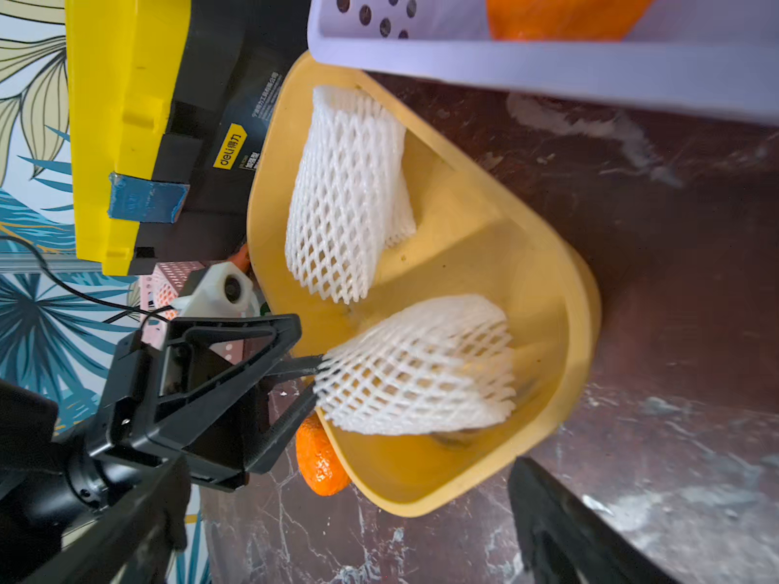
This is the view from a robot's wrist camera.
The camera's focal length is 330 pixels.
[INFO] finger alignment to the yellow label (mm; count right and up as positive): [-95, 70]
[INFO] the orange near (323,473) distance along gripper axis (mm): 107
[INFO] the yellow label depth (from camera) (mm): 274
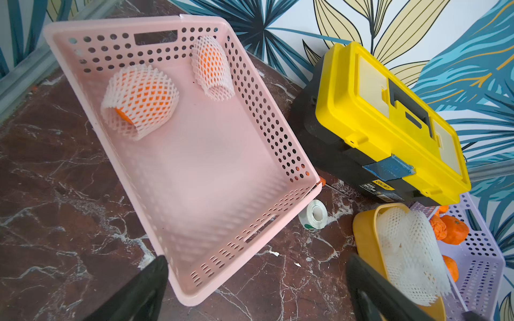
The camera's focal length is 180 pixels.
[INFO] the pink basket near (218,177) distance along gripper axis (mm): 211
[INFO] the yellow tray near (365,221) depth (from camera) (mm): 393
